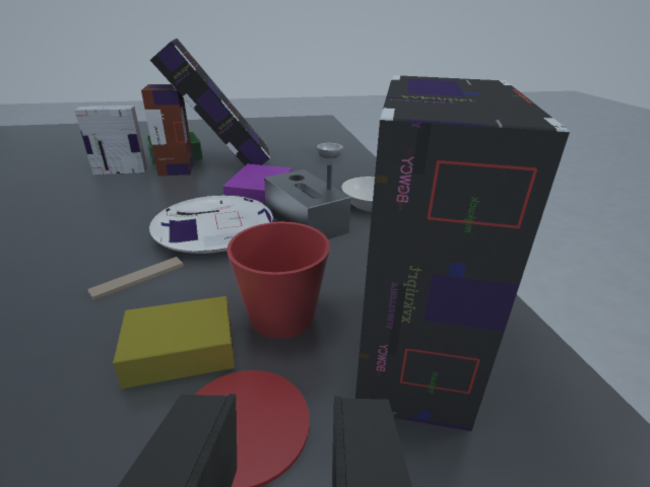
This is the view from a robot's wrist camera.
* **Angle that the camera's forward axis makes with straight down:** 59 deg
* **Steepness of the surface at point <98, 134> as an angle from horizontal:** 90 deg
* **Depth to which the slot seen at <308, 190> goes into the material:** 11 mm
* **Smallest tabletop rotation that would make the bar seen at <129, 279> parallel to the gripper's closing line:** 43 deg
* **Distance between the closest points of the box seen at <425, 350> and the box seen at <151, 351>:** 100 mm
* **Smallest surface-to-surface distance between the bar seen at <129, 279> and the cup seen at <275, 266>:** 111 mm
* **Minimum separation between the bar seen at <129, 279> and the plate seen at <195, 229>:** 7 mm
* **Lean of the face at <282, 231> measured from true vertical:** 10 deg
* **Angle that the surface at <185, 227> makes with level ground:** 0 deg
